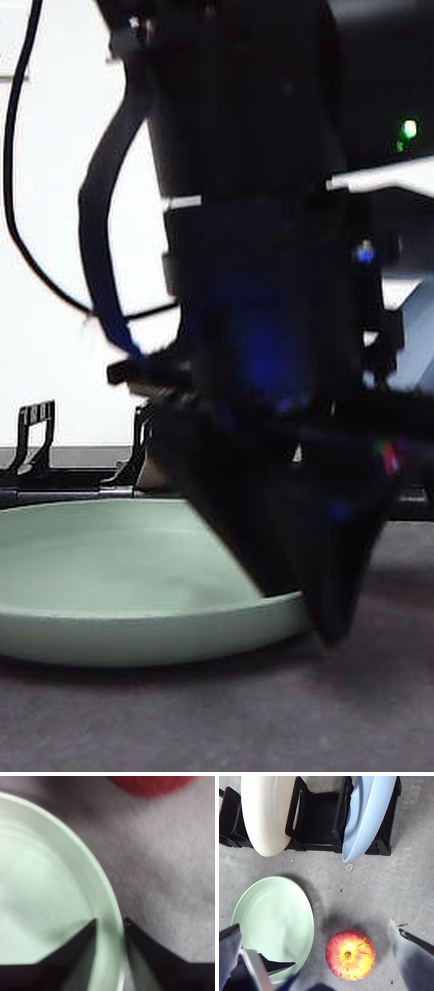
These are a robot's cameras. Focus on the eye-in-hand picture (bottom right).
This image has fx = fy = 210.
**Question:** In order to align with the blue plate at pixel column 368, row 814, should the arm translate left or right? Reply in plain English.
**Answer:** Horizontally, the blue plate at pixel column 368, row 814 is offset from the gripper to the right.

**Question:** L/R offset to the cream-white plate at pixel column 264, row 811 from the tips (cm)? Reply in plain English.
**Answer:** Taken left-right from the claw, the cream-white plate at pixel column 264, row 811 is located 7 cm left.

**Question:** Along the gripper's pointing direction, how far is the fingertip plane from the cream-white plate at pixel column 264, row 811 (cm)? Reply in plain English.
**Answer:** Projected onto the approach axis, the distance from the fingertips to the cream-white plate at pixel column 264, row 811 comes to 18 cm.

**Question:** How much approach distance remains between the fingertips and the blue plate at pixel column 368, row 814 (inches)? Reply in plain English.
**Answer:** Counting only the direction the gripper points, the blue plate at pixel column 368, row 814 is ahead of the jaw tips by 4 in.

